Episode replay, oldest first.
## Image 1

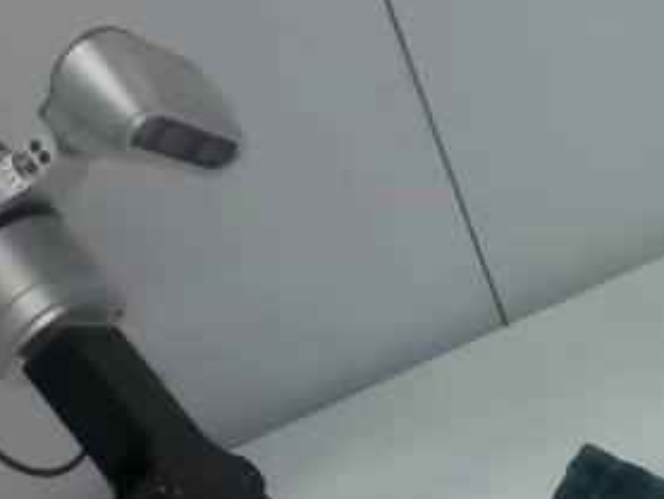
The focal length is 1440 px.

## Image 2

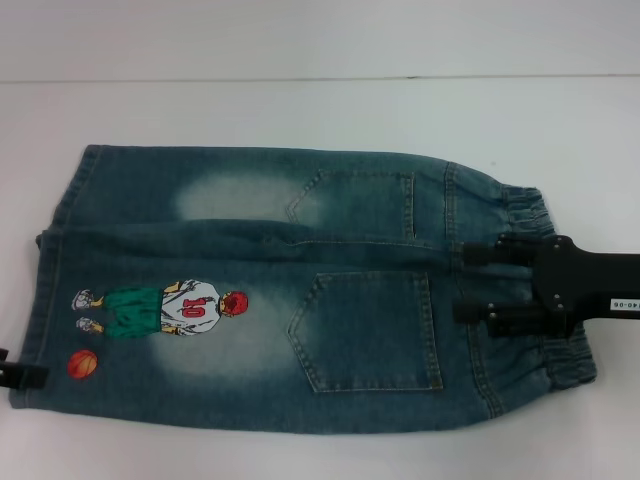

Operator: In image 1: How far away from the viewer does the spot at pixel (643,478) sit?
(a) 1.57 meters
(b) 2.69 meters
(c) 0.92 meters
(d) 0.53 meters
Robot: (d) 0.53 meters
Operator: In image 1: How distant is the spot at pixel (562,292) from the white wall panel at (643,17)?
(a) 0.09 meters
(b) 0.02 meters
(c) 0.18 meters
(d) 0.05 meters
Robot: (c) 0.18 meters
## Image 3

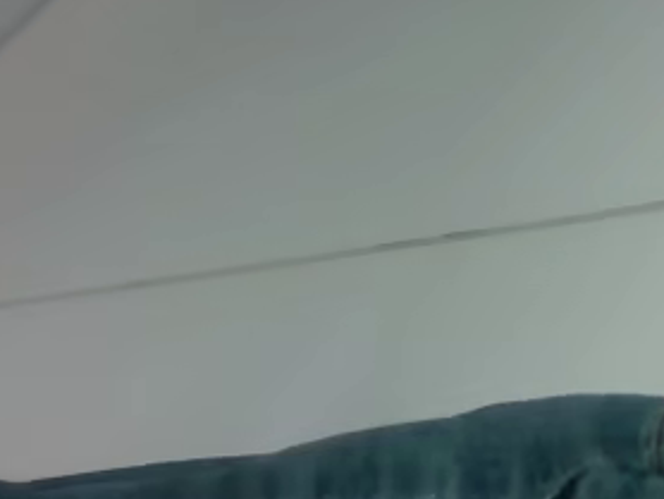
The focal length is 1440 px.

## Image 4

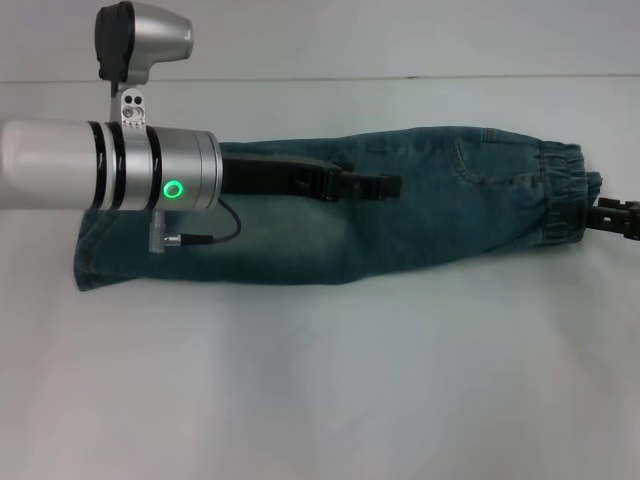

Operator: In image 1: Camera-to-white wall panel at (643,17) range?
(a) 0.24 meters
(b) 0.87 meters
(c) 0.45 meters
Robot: (b) 0.87 meters
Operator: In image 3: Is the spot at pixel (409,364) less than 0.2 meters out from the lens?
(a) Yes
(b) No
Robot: (b) No
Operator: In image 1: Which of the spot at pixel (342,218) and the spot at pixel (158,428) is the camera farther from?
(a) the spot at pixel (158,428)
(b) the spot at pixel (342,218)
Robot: (b) the spot at pixel (342,218)
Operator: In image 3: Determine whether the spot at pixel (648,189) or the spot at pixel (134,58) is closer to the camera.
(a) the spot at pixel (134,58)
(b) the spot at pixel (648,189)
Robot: (b) the spot at pixel (648,189)
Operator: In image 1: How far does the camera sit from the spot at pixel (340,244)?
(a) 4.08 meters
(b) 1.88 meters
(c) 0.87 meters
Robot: (c) 0.87 meters
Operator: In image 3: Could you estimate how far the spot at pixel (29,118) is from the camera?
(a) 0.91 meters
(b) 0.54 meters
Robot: (a) 0.91 meters
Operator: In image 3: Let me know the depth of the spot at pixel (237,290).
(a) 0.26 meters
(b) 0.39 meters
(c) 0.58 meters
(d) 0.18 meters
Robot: (c) 0.58 meters
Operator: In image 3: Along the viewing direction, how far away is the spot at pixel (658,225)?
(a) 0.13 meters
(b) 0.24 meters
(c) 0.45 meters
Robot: (c) 0.45 meters
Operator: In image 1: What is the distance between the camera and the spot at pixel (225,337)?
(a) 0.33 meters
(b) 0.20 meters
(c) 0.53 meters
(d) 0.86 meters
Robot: (d) 0.86 meters
